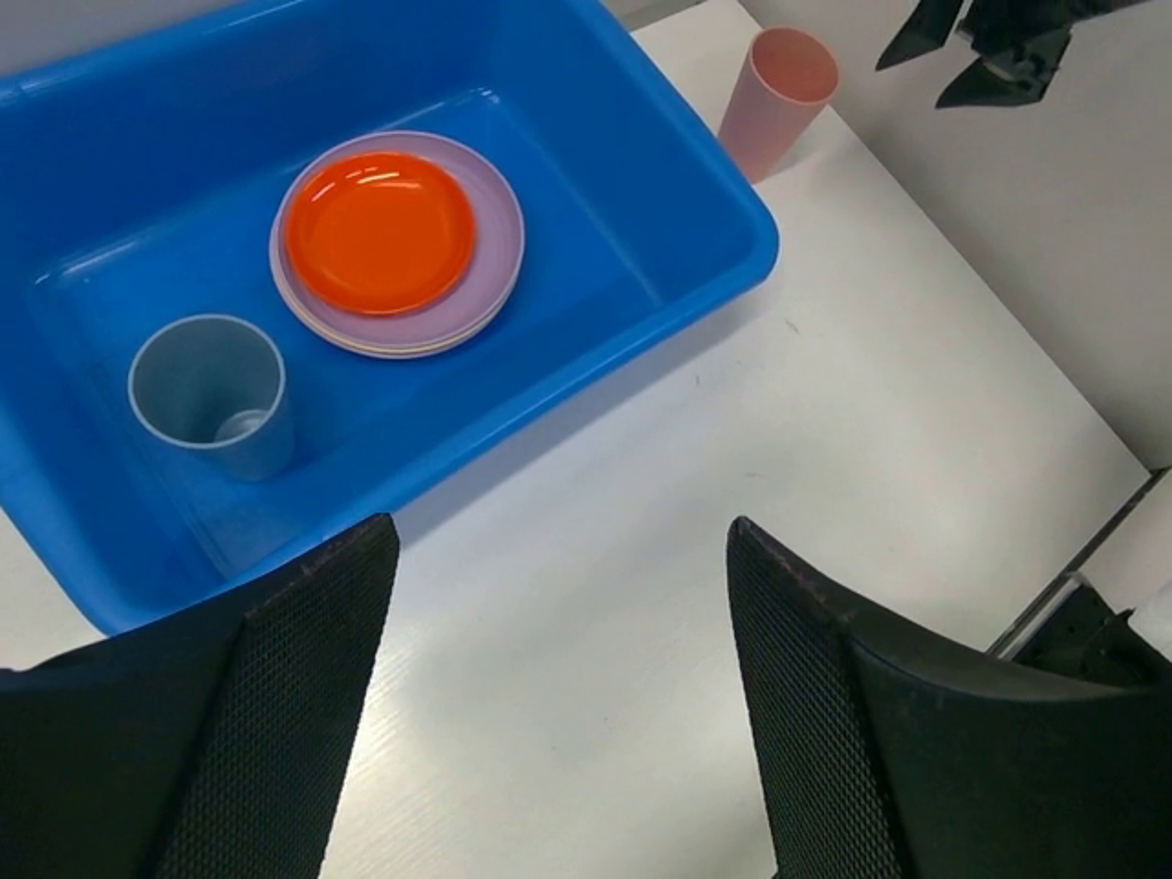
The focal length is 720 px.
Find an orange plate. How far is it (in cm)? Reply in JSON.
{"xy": [379, 233], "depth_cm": 59.6}
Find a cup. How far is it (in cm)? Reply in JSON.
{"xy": [788, 83], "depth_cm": 66.6}
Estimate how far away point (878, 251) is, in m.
0.74
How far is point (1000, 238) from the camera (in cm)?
74.7
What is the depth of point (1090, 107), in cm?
62.0
